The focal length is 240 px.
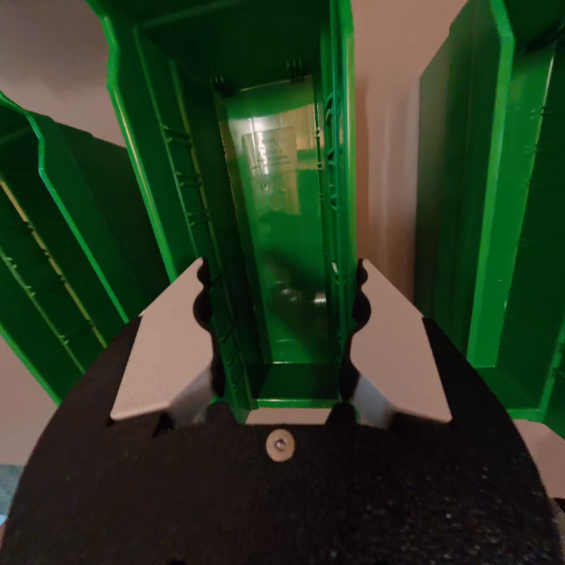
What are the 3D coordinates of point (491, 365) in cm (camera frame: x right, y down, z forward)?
(21.4, 8.5, 24.3)

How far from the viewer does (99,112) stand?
20.1 cm

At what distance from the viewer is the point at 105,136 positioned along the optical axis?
0.21 m

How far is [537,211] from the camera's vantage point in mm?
179

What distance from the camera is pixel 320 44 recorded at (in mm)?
130

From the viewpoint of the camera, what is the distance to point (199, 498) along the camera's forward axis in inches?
1.68

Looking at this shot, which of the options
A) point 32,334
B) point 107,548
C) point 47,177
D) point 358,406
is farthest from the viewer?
point 32,334

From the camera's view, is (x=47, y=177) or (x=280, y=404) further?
(x=280, y=404)

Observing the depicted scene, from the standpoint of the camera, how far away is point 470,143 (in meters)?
0.11

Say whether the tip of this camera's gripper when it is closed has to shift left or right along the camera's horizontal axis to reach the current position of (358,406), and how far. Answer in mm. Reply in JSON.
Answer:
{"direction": "right", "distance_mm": 23}

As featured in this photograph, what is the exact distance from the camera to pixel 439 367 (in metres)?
0.07

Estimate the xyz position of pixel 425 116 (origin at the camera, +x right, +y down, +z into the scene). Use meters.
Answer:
(0.099, -0.116, 0.165)

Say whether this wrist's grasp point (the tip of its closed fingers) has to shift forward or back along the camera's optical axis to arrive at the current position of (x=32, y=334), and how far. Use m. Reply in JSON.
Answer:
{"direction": "forward", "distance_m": 0.031}

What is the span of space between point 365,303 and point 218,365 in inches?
2.45

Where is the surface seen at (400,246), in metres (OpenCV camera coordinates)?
(0.106, -0.032, 0.213)

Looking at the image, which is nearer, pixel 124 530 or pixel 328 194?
pixel 124 530

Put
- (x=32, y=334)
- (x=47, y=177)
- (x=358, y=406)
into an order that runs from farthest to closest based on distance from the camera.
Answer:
(x=32, y=334)
(x=47, y=177)
(x=358, y=406)

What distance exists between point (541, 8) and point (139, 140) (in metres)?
0.21

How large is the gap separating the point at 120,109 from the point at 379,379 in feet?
0.50

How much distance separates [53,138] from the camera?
0.13m

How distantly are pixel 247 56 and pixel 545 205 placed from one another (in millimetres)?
229

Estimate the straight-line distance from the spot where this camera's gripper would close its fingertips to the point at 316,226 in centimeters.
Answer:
6.0

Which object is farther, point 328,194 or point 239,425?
point 328,194

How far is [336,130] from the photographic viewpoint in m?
0.12

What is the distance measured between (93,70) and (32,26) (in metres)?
0.05

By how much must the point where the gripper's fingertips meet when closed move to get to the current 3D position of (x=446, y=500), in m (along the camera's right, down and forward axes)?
(0.029, 0.054, -0.110)

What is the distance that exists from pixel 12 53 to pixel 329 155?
274mm
